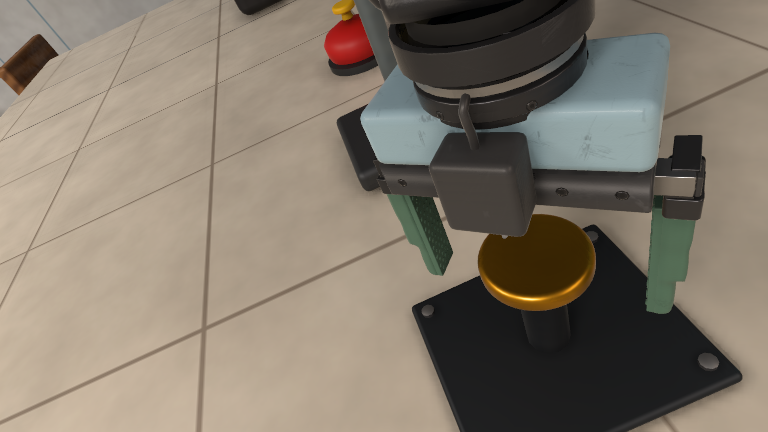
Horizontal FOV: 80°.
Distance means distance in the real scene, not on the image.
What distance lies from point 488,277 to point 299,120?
0.483 metres

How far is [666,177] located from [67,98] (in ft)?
4.643

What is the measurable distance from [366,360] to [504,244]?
0.154 m

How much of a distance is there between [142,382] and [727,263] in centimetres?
47.6

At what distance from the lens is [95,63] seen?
1363 millimetres

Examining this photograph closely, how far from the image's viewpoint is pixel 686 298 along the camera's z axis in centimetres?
30.0

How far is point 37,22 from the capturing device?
7.521 feet

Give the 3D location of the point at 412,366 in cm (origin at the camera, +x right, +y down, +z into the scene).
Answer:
(2.1, 11.0, 33.3)

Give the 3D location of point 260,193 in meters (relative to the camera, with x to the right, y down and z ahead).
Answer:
(-0.152, -0.028, 0.563)

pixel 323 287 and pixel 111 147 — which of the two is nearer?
pixel 323 287

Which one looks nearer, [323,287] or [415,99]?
[415,99]

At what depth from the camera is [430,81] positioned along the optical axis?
15.1cm

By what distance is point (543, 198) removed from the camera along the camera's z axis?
0.183m

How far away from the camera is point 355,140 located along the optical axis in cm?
52.0

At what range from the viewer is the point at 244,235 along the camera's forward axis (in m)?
0.514

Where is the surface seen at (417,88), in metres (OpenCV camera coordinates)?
(0.013, -0.048, 0.172)

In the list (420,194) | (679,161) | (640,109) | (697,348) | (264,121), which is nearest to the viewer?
(640,109)

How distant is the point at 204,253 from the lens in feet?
1.692

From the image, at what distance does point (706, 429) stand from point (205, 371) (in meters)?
0.362

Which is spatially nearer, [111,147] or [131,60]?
[111,147]

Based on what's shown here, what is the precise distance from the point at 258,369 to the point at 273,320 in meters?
0.046

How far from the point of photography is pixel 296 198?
20.84 inches

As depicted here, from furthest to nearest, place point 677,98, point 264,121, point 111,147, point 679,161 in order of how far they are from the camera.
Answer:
point 111,147 → point 264,121 → point 677,98 → point 679,161
